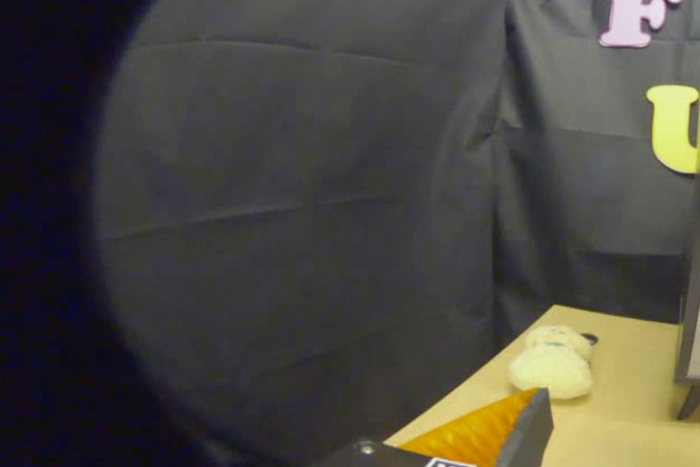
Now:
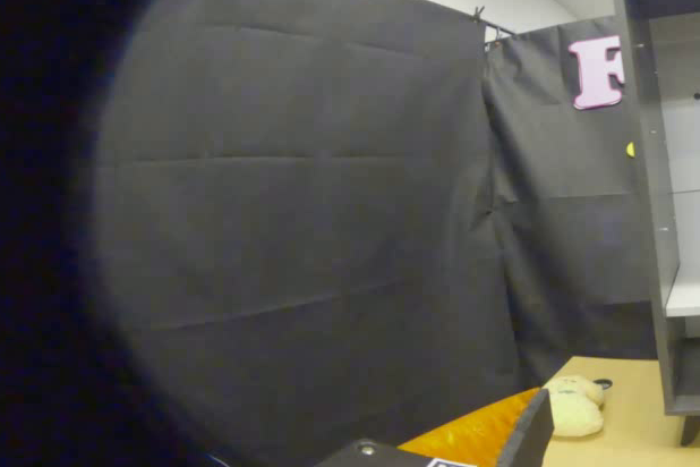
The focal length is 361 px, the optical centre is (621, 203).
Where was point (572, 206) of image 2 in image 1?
[580, 144]
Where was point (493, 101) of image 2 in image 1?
[514, 24]
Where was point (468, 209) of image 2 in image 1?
[467, 128]
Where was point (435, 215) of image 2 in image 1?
[431, 132]
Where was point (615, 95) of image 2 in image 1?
[644, 39]
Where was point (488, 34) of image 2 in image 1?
out of view
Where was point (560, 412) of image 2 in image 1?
[548, 364]
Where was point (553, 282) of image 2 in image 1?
[543, 222]
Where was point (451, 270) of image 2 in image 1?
[437, 194]
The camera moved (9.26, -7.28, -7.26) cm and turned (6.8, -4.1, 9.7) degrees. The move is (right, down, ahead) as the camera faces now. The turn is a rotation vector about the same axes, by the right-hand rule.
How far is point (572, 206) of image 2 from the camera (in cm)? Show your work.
Same point in image 1: (580, 144)
Lens distortion: too large to triangulate
Estimated depth ≈ 119.2 cm
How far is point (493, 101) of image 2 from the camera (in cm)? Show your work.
Same point in image 1: (514, 24)
Lens distortion: too large to triangulate
Estimated depth ≈ 128.2 cm
